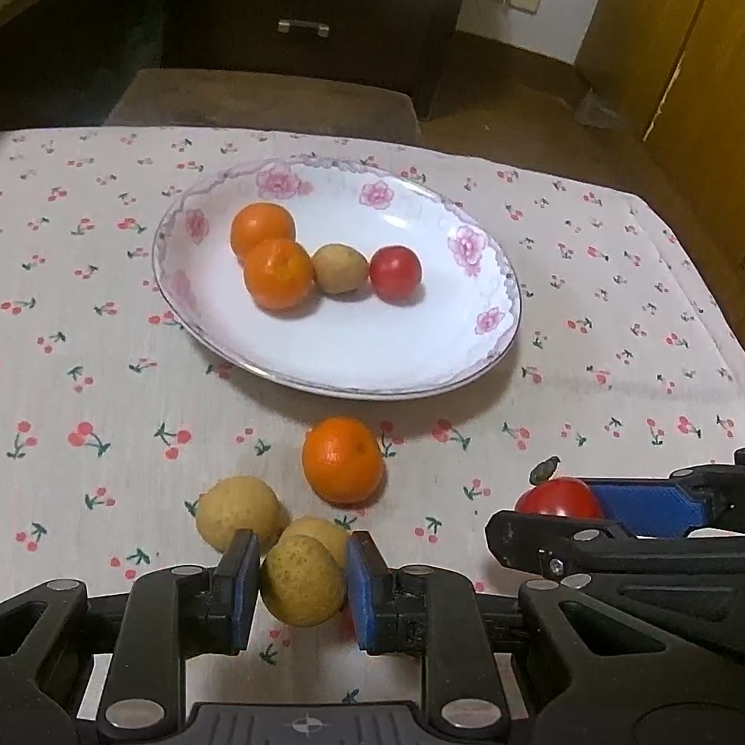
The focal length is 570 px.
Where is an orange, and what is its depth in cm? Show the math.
Position in the image: (342, 460)
Opposite edges: (331, 417), (353, 507)
Size in pixels = √((353 - 331)² + (507 - 417)²) = 93 px
Real size ≈ 3.6 cm
Distance from the camera = focal length × real size / size in pixels = 570 × 3.6 / 93 = 22.1 cm
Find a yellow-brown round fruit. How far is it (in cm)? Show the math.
Position in the image: (302, 580)
Opposite edges: (303, 534), (303, 627)
Size in pixels = 627 - 534 = 93 px
Real size ≈ 2.5 cm
Distance from the camera = focal length × real size / size in pixels = 570 × 2.5 / 93 = 15.3 cm
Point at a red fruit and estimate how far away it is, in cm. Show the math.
Position in the image: (395, 272)
Opposite edges: (396, 245), (396, 304)
Size in pixels = 304 - 245 = 59 px
Real size ≈ 3.1 cm
Distance from the camera = focal length × real size / size in pixels = 570 × 3.1 / 59 = 29.9 cm
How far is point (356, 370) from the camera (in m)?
0.27
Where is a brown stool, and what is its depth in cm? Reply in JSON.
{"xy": [262, 104], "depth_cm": 45.6}
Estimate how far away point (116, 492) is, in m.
0.22
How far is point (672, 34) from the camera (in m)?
0.78
